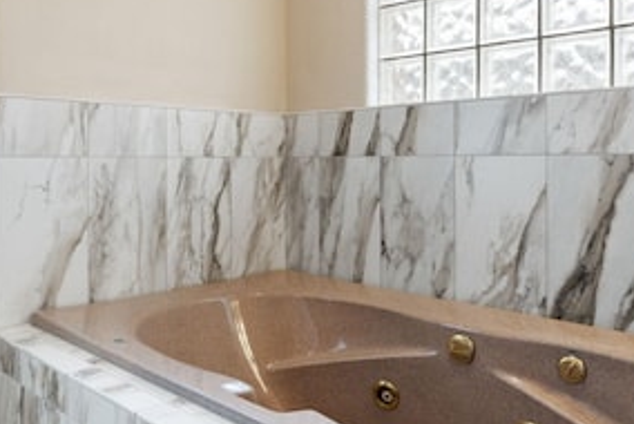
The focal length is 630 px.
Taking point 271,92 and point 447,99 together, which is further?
point 271,92

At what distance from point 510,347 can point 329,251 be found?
0.90m

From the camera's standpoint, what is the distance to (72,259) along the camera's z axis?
1.95 metres

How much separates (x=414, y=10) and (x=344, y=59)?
32cm

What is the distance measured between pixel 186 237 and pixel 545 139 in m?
1.25

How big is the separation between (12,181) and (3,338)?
45 centimetres

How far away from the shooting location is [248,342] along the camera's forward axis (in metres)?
2.10

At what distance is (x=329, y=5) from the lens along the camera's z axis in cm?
251

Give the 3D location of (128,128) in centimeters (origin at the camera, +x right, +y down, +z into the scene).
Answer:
(-64, -28, 208)

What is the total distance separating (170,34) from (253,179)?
637 millimetres

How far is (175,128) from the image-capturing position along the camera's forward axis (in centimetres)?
222

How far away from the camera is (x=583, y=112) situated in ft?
5.96

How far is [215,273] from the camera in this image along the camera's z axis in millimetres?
2381

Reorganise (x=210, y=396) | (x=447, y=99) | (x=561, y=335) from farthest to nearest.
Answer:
(x=447, y=99) → (x=561, y=335) → (x=210, y=396)

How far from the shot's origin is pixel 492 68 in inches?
85.2

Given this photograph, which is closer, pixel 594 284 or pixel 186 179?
pixel 594 284

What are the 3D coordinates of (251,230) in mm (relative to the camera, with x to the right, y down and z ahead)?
(-269, 74, 2493)

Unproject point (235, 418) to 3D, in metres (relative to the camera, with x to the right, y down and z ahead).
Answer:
(-0.16, 0.39, 1.19)

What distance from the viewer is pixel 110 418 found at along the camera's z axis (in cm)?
127

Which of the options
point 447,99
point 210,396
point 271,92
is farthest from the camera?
point 271,92

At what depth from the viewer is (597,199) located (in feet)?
5.93

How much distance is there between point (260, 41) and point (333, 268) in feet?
3.23
